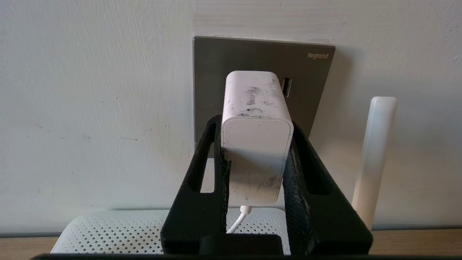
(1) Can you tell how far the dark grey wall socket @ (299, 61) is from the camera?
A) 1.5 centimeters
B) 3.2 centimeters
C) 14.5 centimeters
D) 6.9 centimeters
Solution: C
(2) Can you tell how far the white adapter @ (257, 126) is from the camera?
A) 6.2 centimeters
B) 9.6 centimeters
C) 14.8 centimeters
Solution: B
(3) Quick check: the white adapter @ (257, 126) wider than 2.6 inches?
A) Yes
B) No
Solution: B
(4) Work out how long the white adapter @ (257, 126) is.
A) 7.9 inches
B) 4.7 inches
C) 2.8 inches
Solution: C
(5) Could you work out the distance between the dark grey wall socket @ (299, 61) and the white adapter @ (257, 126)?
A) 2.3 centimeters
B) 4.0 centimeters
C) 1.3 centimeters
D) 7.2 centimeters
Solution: D
